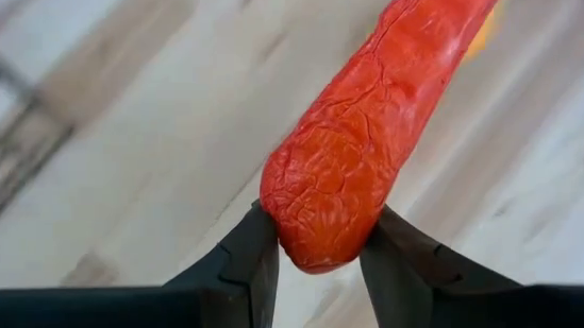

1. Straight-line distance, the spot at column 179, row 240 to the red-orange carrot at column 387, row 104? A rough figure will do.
16 cm
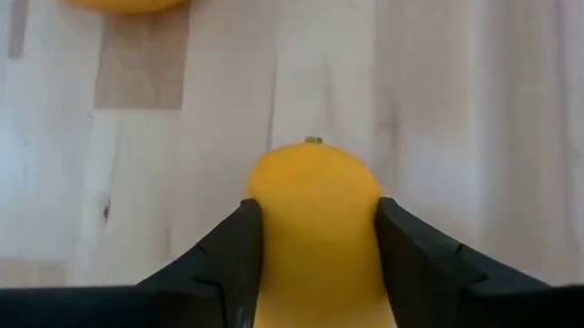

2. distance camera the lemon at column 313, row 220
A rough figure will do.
10 cm
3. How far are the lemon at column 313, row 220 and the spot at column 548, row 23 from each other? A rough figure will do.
13 cm
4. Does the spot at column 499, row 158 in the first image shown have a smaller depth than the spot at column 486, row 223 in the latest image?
no
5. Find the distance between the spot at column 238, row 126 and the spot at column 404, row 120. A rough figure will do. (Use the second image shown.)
7 cm
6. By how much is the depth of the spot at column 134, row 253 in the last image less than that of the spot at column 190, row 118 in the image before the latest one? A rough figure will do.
5 cm
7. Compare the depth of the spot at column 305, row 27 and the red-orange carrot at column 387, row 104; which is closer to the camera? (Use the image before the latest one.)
the red-orange carrot at column 387, row 104
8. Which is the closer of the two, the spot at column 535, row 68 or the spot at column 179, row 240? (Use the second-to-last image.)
the spot at column 179, row 240
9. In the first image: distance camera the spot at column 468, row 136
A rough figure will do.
23 cm
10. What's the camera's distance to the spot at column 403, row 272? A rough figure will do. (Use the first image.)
7 cm
